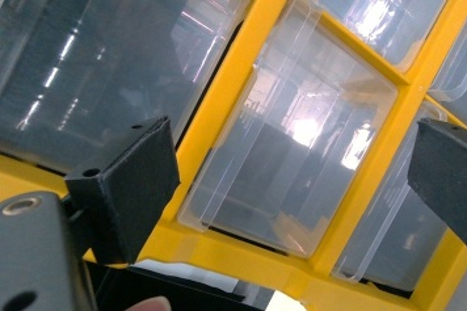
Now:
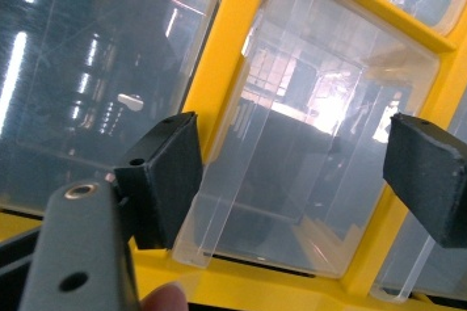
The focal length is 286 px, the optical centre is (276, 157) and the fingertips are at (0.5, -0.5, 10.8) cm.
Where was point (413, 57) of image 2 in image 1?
[380, 86]
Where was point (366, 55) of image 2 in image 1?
[344, 81]
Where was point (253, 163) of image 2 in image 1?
[245, 163]
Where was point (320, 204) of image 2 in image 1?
[294, 203]
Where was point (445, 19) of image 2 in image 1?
[404, 60]
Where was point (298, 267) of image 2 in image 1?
[275, 244]
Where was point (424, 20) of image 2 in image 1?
[389, 59]
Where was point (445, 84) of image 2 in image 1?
[400, 110]
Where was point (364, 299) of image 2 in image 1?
[326, 277]
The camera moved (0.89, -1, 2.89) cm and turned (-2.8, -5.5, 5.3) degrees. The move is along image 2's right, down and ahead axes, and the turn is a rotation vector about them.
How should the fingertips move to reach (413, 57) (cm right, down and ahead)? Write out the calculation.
In image 1: (380, 86)
Lens distortion: small
With the camera's turn undone = (380, 86) rotated by (2.8, 5.5, -5.3) degrees = (406, 57)
Parallax in x = 406 - 413 = -7 px, too small to triangulate
Depth: about 12.2 cm
Right of the camera = (x - centre x) * depth / focal length = (413 - 276) * 12.2 / 286 = 5.8 cm
Down from the camera = (y - centre y) * depth / focal length = (57 - 157) * 12.2 / 286 = -4.3 cm
From the fingertips = (right, down, depth) - fingertips = (5.8, -4.3, 12.2) - (0.5, -0.5, 10.8) = (5.3, -3.8, 1.4) cm
Between the fingers? no
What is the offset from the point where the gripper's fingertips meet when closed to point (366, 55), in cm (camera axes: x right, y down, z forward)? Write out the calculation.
In image 1: (344, 81)
Lens distortion: small
With the camera's turn undone = (344, 81) rotated by (2.8, 5.5, -5.3) degrees = (367, 56)
Parallax in x = 367 - 366 = 1 px, too small to triangulate
Depth: about 11.7 cm
Right of the camera = (x - centre x) * depth / focal length = (366 - 276) * 11.7 / 286 = 3.7 cm
Down from the camera = (y - centre y) * depth / focal length = (55 - 157) * 11.7 / 286 = -4.2 cm
From the fingertips = (right, down, depth) - fingertips = (3.7, -4.2, 11.7) - (0.5, -0.5, 10.8) = (3.2, -3.7, 0.9) cm
Between the fingers? no
